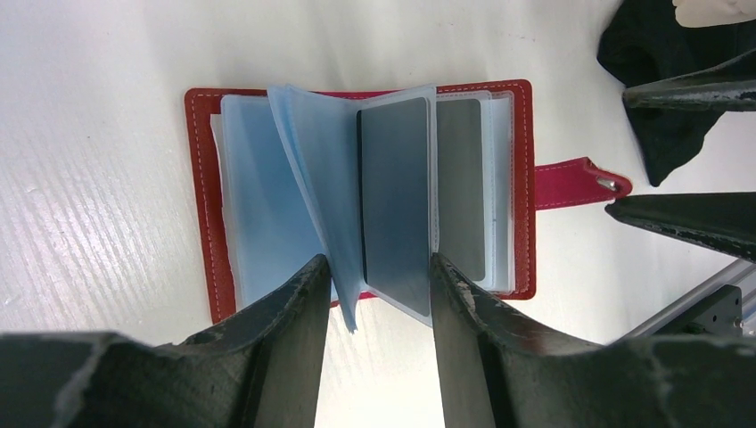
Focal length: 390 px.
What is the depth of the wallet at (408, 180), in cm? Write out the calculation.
True size ~ 9.0 cm
Edges: (406, 89), (411, 315)
Size in the image = sqrt((411 - 406)**2 + (315 - 89)**2) = 226 px
Depth = focal length * true size / size in the image = 390 * 9.0 / 226 = 15.5 cm
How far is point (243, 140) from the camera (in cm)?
16.0
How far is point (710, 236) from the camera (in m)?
0.122
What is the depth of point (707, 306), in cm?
34.5
